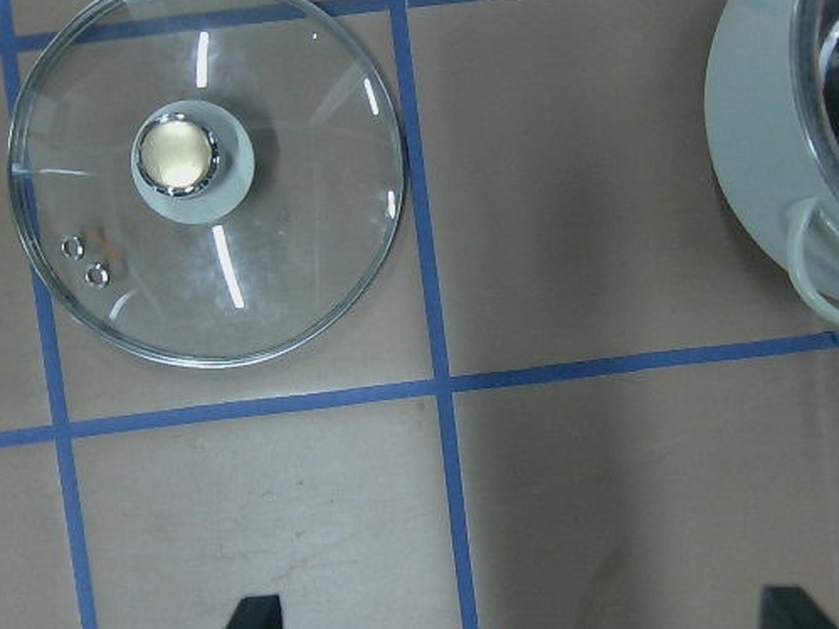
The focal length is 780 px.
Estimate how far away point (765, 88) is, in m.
0.37
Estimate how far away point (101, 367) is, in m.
0.48
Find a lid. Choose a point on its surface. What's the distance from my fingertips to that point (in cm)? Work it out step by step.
Where the fingertips would meet: pixel (515, 609), depth ≈ 16.0 cm
Lid: pixel (284, 243), depth ≈ 47.9 cm
Ahead = object depth − fingertip depth = 47.9 − 16.0 = 31.9 cm
Right of the fingertips ≈ -11.8 cm
Down from the fingertips ≈ -11.0 cm
Total distance = √(ahead² + right² + down²) = √(31.9² + (-11.8)² + (-11.0)²) = 35.7 cm
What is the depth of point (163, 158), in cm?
41.6
